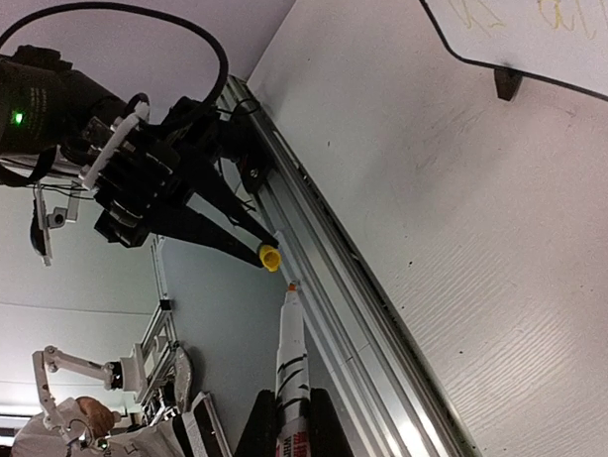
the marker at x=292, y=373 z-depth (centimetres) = 10
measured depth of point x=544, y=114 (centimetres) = 23
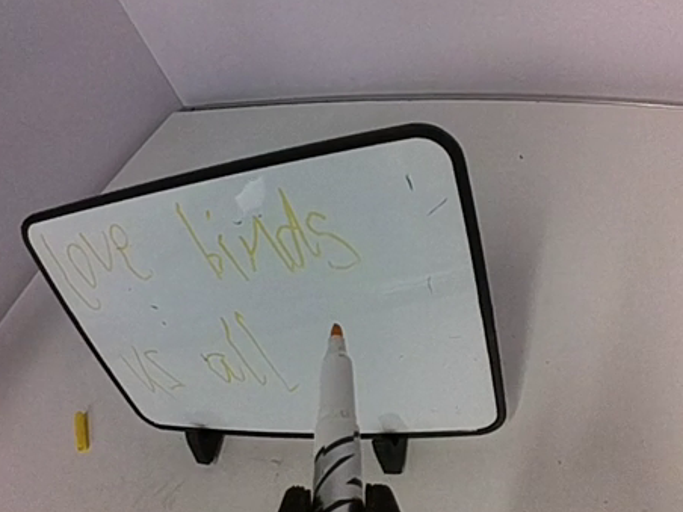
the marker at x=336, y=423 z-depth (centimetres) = 11
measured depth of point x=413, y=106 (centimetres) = 62
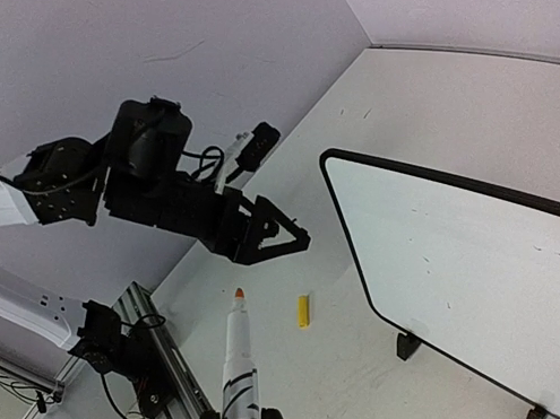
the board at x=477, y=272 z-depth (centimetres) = 24
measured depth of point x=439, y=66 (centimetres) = 63
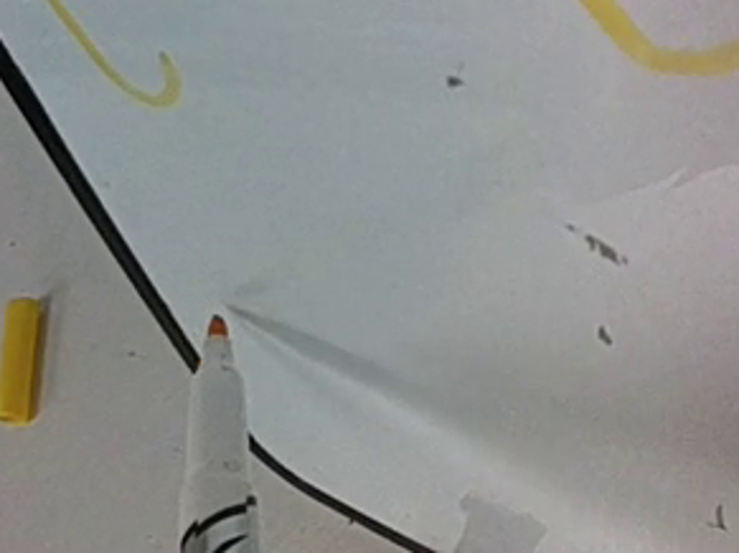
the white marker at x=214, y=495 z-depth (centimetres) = 11
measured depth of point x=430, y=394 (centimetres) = 12
